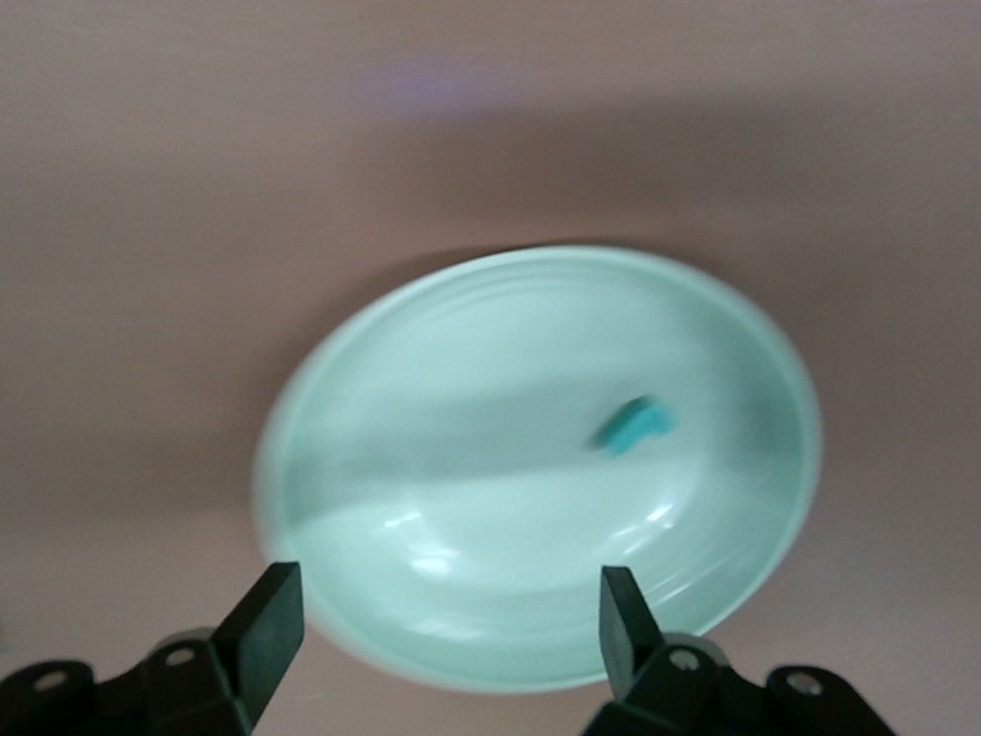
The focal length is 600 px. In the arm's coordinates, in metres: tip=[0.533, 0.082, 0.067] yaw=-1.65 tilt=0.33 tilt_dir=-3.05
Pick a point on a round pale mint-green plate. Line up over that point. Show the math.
Round pale mint-green plate: at (437, 483)
Spot straight below the gripper: (452, 448)
Error right in the picture ≈ -0.007 m
Error up in the picture ≈ -0.017 m
Picture right, in the arm's axes = (cos(yaw), sin(yaw)) = (cos(-1.65), sin(-1.65)) = (-0.079, -0.997)
Picture up, in the arm's axes = (-sin(yaw), cos(yaw)) = (0.997, -0.079)
Move = error right * picture right + error up * picture up = -0.007 * (-0.079, -0.997) + (-0.017) * (0.997, -0.079) = (-0.016, 0.008) m
Goal = tip + move = (0.533, 0.082) + (-0.016, 0.008) = (0.517, 0.090) m
Distance to move = sqrt((-0.016)^2 + 0.008^2) = 0.018 m
Lined up before the move (within 0.02 m)? 0.018 < 0.02, so yes
